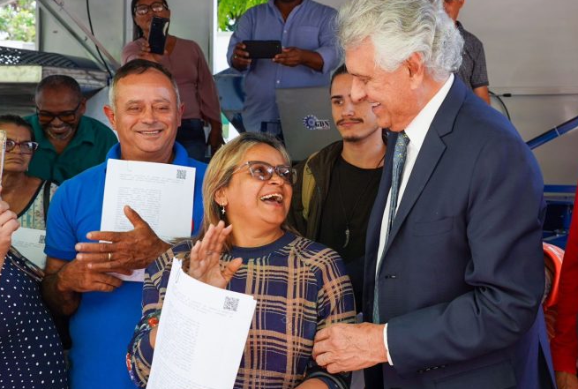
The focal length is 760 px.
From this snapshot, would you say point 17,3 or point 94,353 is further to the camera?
point 17,3

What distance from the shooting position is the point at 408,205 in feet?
6.83

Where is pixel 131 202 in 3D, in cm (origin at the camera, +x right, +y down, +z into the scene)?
(-54, 3, 261)

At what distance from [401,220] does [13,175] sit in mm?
2306

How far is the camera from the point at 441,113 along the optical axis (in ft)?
6.96

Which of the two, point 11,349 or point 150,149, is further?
point 150,149

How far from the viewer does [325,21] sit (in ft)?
19.4

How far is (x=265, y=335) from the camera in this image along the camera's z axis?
2.19m

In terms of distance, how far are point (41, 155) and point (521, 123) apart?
5.59 metres

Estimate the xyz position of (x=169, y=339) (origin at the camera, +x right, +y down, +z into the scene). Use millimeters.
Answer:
(-314, 382, 2001)

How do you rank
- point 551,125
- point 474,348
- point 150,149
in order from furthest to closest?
point 551,125
point 150,149
point 474,348

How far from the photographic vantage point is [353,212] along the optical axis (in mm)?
3184

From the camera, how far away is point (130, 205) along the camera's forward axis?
2602mm

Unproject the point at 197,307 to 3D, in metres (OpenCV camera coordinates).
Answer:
(-0.23, 0.29, 1.92)

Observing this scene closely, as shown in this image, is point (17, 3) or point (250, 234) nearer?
point (250, 234)

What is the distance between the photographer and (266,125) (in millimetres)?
5348

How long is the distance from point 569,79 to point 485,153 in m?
6.72

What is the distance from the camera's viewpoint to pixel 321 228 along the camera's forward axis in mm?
3237

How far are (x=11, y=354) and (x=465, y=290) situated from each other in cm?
138

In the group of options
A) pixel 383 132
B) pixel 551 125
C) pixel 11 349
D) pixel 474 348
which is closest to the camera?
pixel 474 348

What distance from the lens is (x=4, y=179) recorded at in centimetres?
369

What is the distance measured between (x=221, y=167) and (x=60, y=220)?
0.70 meters

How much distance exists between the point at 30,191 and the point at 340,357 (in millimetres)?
2066
